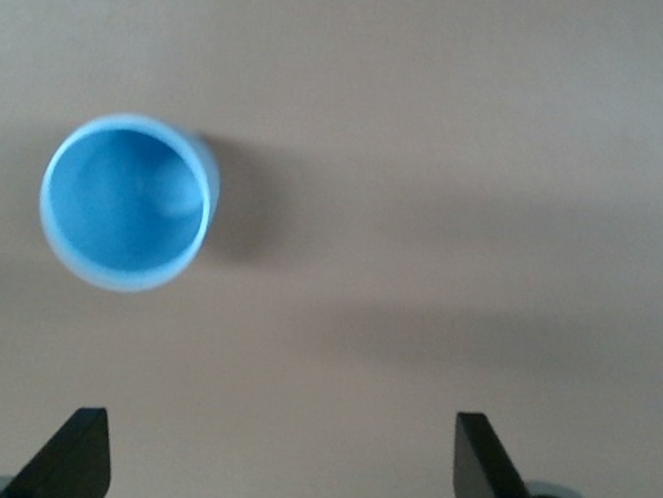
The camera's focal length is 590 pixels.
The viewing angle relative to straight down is 14°.
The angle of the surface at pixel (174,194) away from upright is 87°.
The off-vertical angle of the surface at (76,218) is 6°.
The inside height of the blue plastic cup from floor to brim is 10.4 centimetres.
